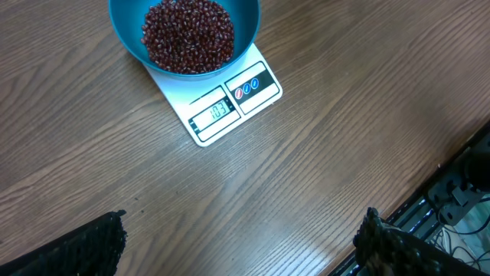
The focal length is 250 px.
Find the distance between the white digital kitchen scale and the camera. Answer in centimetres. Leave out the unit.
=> 35.5
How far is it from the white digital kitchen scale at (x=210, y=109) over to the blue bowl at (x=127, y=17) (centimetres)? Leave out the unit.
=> 15.0
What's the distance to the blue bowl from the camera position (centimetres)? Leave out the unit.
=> 29.6
